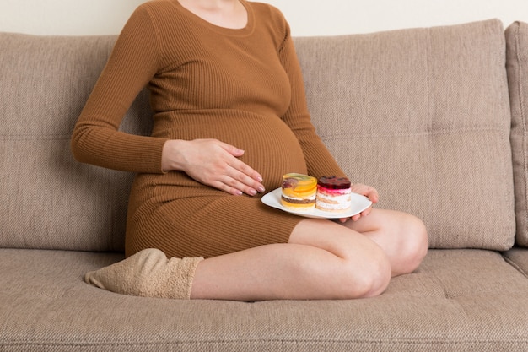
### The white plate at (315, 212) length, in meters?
0.221 meters

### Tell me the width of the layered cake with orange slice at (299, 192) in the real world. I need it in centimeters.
7.3 centimeters

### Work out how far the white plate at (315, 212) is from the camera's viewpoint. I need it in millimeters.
1916 millimeters

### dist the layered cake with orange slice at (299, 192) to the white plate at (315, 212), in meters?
0.054 meters

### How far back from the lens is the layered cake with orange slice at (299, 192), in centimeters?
190.3 centimeters

